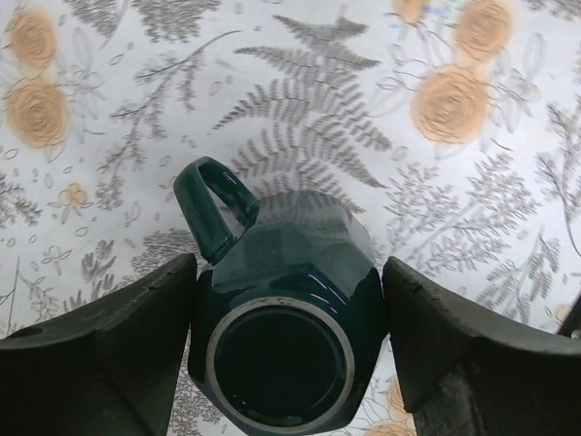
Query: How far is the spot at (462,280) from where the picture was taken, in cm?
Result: Approx. 22.0 centimeters
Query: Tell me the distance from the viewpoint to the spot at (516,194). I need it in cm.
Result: Approx. 20.8 centimeters
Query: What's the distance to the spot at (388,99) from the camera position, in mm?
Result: Approx. 205 millimeters
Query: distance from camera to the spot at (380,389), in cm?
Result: Approx. 23.7 centimeters
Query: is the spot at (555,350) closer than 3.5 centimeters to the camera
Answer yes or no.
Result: No
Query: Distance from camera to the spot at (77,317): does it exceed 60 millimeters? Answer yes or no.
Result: Yes
